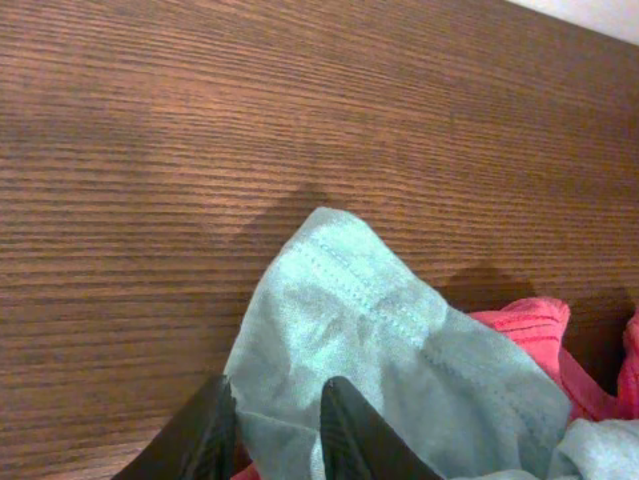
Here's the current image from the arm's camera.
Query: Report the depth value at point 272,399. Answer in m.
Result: About 0.109 m.
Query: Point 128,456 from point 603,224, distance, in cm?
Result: About 23.4 cm.
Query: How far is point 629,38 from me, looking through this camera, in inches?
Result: About 11.0 in.
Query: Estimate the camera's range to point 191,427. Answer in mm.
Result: About 66 mm.
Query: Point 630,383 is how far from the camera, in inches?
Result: About 7.0 in.
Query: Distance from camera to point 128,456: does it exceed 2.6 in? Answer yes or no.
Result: Yes.
